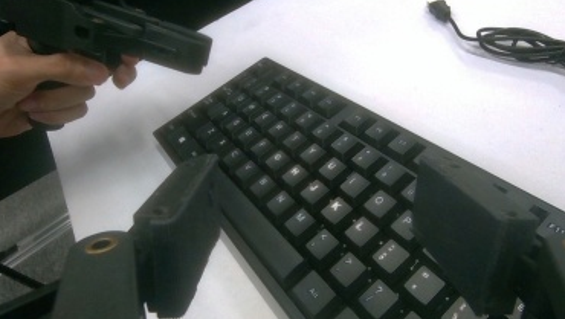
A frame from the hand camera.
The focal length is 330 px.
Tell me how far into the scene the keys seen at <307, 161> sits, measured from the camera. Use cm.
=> I'd say 21.3 centimeters.
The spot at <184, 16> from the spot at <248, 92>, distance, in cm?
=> ~27.0 centimeters
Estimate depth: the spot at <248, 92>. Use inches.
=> The depth is 11.3 inches.
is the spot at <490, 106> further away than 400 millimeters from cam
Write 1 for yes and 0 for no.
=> 0
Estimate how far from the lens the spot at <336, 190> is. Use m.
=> Estimated at 0.196 meters.
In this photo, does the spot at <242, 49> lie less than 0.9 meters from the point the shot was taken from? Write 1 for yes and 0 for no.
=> 1
